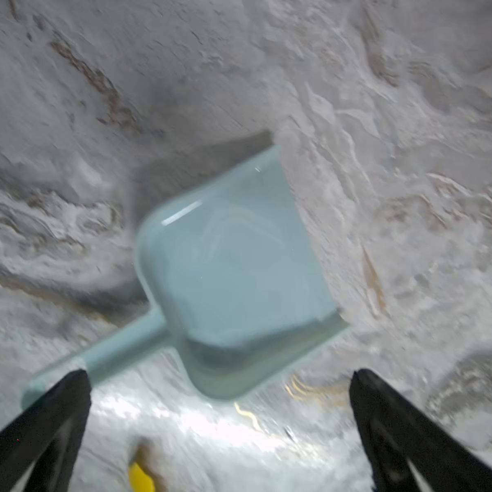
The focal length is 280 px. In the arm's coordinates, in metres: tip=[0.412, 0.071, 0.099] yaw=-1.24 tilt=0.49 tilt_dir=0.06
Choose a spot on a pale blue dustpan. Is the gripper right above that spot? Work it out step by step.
Pale blue dustpan: at (243, 310)
Where the gripper would land: (199, 313)
Error right in the image ≈ 0.030 m
Error up in the image ≈ 0.000 m
Image right, in the arm's axes = (cos(yaw), sin(yaw)) = (cos(-1.24), sin(-1.24)) = (0.325, -0.946)
Image up, in the arm's axes = (-sin(yaw), cos(yaw)) = (0.946, 0.325)
Move = error right × image right + error up × image up = 0.030 × (0.325, -0.946) + 0.000 × (0.946, 0.325) = (0.010, -0.028) m
Goal = tip + move = (0.412, 0.071) + (0.010, -0.028) = (0.422, 0.043) m
Length of the move = √(0.010² + (-0.028)²) = 0.030 m
Lined up (within 0.02 m)? 0.030 ≥ 0.02, so no
